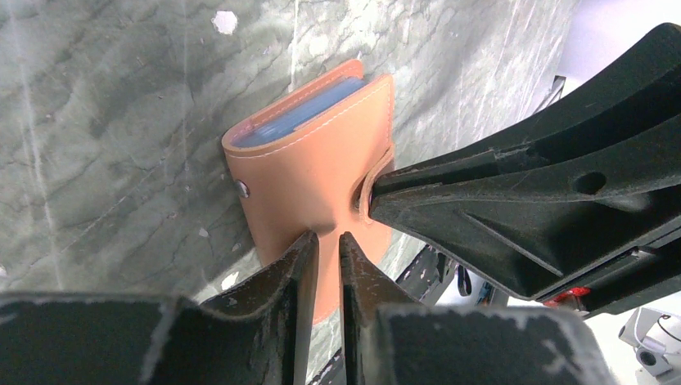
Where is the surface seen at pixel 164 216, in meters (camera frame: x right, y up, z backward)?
(-0.055, -0.007, -0.110)

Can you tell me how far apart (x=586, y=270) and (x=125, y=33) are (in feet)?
0.552

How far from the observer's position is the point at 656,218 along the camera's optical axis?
112 mm

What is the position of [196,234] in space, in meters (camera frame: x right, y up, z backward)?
(-0.050, -0.014, -0.122)

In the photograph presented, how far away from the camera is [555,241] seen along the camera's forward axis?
0.470ft

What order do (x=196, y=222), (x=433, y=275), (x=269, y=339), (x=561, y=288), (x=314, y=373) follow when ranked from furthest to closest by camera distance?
(x=433, y=275)
(x=314, y=373)
(x=561, y=288)
(x=196, y=222)
(x=269, y=339)

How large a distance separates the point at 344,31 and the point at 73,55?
93 millimetres

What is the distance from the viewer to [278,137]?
0.381ft

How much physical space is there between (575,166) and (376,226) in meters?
0.094

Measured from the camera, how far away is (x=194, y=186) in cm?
11.4

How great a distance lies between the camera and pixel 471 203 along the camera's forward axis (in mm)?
139

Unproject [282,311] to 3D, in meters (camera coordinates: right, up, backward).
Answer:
(-0.012, -0.025, -0.075)

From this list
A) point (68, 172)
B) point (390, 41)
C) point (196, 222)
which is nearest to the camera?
point (68, 172)

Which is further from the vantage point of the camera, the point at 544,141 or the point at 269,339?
the point at 544,141

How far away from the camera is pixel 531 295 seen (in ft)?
0.499

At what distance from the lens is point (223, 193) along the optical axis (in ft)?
0.407

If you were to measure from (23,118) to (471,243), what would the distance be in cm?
15.5

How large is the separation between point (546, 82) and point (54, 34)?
1.711ft

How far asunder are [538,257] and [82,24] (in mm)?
164

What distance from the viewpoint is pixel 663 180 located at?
100 millimetres

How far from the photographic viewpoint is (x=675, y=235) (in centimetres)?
11.5

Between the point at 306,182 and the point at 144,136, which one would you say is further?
the point at 306,182

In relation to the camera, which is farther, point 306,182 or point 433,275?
point 433,275
